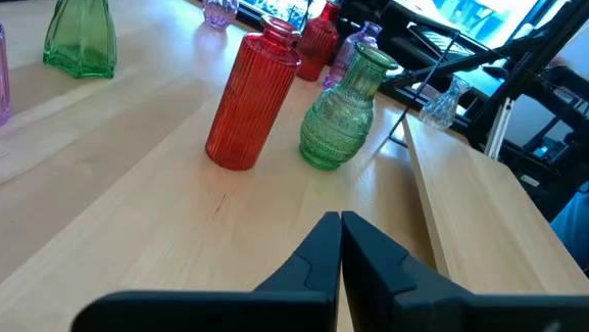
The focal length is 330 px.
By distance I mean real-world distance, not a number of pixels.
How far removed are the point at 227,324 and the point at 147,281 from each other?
0.635ft

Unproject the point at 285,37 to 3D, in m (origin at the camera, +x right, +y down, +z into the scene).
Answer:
(-0.007, -0.102, 0.262)

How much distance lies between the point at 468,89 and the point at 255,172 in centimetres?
47.2

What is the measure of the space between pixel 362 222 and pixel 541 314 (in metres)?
0.062

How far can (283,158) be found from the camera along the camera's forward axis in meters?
0.364

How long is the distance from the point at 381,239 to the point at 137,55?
0.416 metres

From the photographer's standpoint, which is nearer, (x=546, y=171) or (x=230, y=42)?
(x=230, y=42)

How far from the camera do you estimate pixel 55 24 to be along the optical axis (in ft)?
1.016

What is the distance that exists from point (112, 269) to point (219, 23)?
50.7cm

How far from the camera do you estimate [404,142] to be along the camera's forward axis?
0.532m

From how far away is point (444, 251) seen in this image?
0.270 m

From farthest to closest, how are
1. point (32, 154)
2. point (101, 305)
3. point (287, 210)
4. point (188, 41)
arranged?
point (188, 41), point (287, 210), point (32, 154), point (101, 305)

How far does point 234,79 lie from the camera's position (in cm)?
27.3

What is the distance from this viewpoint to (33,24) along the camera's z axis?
1.187ft

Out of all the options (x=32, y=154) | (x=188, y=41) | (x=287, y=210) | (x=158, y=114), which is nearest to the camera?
(x=32, y=154)

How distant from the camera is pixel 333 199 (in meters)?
0.343

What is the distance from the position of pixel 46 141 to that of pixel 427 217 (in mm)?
328

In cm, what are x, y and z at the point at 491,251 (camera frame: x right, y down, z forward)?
(18.4, 8.0, 30.0)

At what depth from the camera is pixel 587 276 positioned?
0.358m

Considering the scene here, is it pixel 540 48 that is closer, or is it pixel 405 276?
pixel 405 276

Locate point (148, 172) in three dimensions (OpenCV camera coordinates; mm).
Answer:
(-117, 6, 268)

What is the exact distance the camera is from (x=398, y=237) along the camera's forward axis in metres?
0.337
